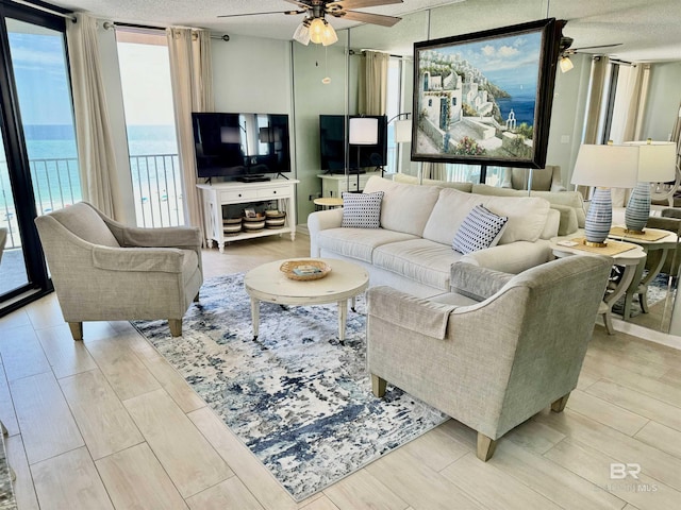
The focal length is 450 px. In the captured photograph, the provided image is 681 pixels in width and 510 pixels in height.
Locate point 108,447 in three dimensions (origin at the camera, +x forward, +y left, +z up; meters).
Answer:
(2.04, 1.06, -0.88)

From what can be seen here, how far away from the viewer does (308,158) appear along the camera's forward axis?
20.4 ft

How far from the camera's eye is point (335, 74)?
5.79 meters

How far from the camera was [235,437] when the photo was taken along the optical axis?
2117 millimetres

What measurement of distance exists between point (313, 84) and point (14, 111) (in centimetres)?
344

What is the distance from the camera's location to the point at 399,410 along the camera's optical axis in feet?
7.59

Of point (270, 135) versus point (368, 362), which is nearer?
point (368, 362)

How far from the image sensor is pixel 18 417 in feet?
7.45

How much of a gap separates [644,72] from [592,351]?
1.88 metres

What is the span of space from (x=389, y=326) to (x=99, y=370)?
1.82m

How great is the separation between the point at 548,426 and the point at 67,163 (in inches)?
188

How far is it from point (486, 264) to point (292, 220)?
352 cm

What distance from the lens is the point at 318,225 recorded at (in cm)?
431

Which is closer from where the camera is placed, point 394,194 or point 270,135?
point 394,194

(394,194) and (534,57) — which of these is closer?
(534,57)

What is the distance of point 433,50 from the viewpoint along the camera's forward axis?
4254mm

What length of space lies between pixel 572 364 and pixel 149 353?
2.49 meters

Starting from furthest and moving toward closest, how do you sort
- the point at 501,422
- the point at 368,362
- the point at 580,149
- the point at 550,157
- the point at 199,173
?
the point at 199,173 → the point at 550,157 → the point at 580,149 → the point at 368,362 → the point at 501,422

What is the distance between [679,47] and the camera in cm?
278

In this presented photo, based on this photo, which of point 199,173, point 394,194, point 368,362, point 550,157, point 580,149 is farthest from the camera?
point 199,173

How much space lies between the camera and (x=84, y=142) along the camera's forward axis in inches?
178

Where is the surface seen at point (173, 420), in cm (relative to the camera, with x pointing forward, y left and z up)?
(225, 83, -83)

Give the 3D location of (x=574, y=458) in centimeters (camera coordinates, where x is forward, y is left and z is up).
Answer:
(198, -103, -90)
